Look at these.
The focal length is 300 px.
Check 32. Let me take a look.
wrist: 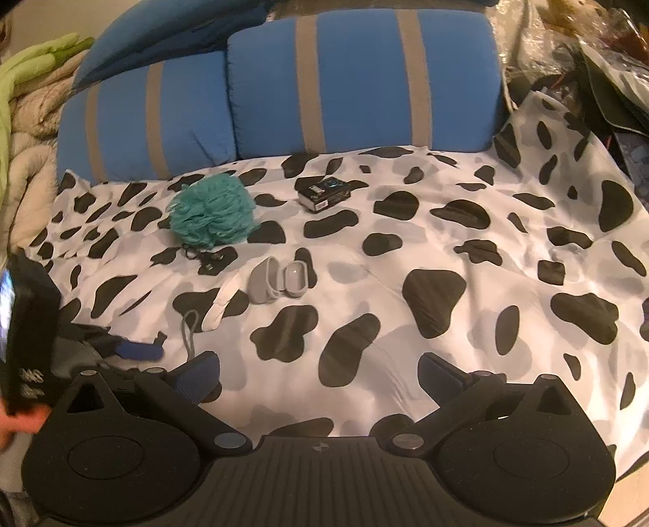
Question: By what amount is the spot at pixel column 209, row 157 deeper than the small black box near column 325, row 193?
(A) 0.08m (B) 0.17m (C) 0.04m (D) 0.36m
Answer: B

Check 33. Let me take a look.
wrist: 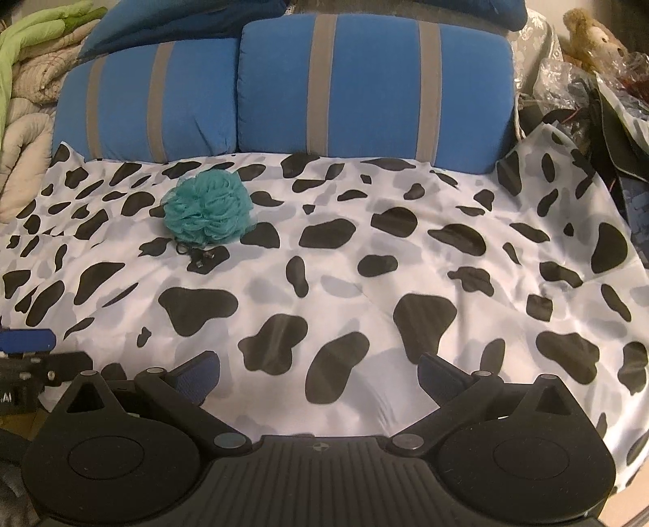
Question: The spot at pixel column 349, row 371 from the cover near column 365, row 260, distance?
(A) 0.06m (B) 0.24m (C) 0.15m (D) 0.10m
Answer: C

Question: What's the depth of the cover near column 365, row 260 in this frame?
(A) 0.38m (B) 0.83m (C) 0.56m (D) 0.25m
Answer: A

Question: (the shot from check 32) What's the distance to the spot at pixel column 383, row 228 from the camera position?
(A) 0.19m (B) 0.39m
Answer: B

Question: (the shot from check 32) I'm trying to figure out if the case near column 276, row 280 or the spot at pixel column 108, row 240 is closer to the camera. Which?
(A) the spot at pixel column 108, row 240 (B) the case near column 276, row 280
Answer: B

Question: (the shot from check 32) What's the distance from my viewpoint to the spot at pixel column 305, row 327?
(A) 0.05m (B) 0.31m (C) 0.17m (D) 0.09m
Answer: B

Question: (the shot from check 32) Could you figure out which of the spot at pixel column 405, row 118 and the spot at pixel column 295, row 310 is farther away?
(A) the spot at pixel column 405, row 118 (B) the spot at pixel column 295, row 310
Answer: A

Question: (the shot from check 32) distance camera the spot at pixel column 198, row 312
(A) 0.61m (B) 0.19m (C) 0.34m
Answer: C

